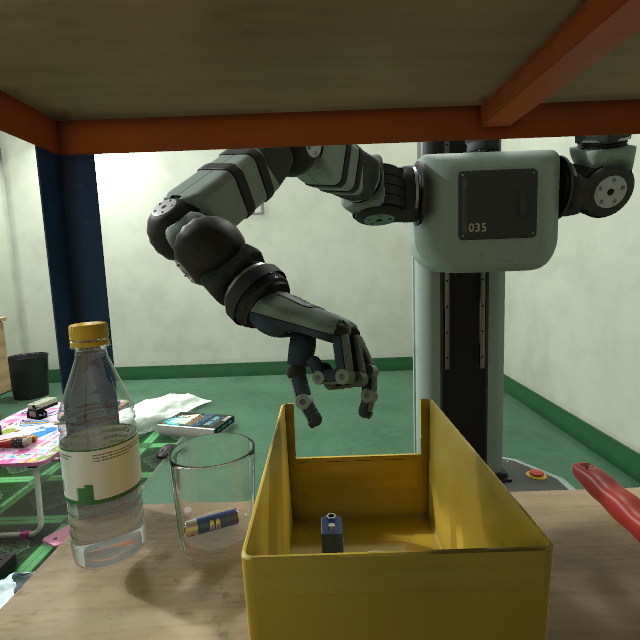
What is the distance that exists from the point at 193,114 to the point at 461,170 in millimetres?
536

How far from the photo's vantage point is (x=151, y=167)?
3.06 metres

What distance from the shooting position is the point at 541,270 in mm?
2158

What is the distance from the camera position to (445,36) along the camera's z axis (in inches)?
12.07

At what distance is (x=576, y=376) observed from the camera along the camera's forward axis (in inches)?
74.47

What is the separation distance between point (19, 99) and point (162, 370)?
3.02 metres

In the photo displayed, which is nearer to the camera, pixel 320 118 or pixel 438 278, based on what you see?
pixel 320 118

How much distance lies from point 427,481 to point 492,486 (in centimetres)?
17.6

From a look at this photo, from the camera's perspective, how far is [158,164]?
10.014ft

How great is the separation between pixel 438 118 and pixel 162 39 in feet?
0.90

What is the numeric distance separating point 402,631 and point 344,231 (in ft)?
9.85

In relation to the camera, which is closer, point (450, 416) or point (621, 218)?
point (450, 416)

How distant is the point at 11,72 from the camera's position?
13.28 inches

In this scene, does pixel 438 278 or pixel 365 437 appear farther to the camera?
pixel 365 437

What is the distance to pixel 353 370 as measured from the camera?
37.5 cm

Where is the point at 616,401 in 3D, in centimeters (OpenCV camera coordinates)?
(110.1, 30.3, 163.8)

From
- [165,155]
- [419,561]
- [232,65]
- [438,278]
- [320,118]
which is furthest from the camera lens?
[165,155]

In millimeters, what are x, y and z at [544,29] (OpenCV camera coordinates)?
(154, -199, 302)

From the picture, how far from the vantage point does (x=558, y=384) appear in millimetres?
2039

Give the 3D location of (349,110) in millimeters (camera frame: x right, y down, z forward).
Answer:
(30, -212, 447)

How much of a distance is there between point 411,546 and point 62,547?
332 mm

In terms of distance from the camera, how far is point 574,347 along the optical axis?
74.75 inches

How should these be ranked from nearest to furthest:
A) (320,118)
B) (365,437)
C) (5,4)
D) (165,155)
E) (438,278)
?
(5,4)
(320,118)
(438,278)
(365,437)
(165,155)
